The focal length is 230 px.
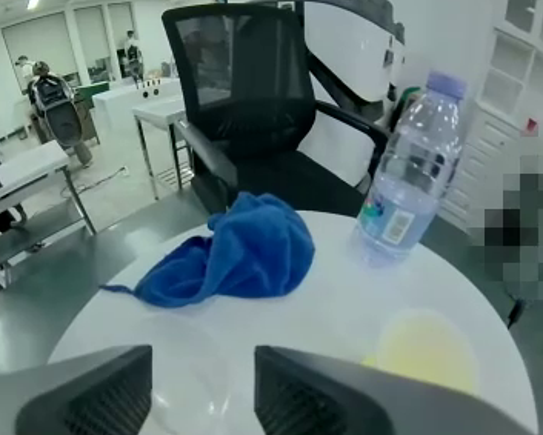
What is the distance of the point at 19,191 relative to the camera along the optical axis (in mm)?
604

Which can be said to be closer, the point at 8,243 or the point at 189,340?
the point at 189,340

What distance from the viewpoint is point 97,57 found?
3.82m

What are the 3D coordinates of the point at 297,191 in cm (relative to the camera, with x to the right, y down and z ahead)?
(8.2, -8.1, 74.2)

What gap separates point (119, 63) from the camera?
4.25 m

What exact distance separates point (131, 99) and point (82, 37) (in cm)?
320.1

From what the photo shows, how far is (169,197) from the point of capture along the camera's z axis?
142.6cm

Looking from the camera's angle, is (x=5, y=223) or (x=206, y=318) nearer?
(x=206, y=318)

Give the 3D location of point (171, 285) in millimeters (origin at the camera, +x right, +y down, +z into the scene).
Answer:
(-92, 65, 198)

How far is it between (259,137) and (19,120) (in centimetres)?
604.3

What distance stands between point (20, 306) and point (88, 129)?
264.8cm

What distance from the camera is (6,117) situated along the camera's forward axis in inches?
105.34

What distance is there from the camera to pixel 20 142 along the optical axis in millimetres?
2739

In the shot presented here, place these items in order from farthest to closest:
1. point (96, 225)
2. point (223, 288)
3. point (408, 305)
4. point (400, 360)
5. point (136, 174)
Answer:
1. point (136, 174)
2. point (96, 225)
3. point (408, 305)
4. point (223, 288)
5. point (400, 360)

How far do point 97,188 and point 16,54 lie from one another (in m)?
4.78

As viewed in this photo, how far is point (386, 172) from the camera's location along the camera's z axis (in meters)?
0.21

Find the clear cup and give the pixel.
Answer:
[182,409]

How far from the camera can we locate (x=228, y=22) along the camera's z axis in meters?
0.61
